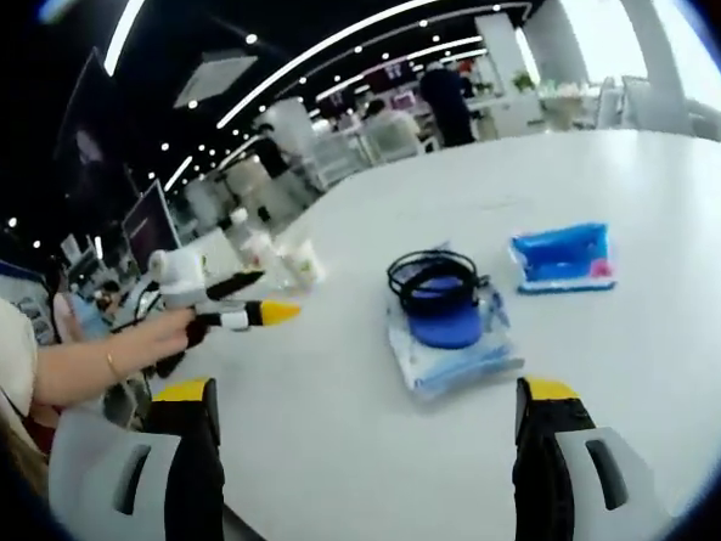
**Question:** Determine the additional camera distance of pixel (469,113) over the cup near (302,260). I need it in feet. Number only.
**Answer:** 5.4

**Question:** Determine the additional camera distance of the bottle near (257,243) over the blue packet near (563,257). I need it in feet. Number only.
**Answer:** 0.7

**Question:** Determine the additional camera distance of pixel (457,63) over pixel (457,213). I need it in feet. Number only.
**Answer:** 10.6

**Question:** Determine the additional camera distance of pixel (235,186) over pixel (285,392). I need it in feet. Number only.
**Answer:** 13.9

**Question:** What is the depth value of pixel (202,225)? I need it in feet. Number only.
**Answer:** 14.5

**Question:** What's the z-distance of pixel (198,97) from the camera? I need it in feet. Number only.
**Answer:** 7.6

**Question:** How far is it from the bottle near (257,243) over to the blue packet near (563,257)? I need it in feet. Number only.
**Answer:** 1.6

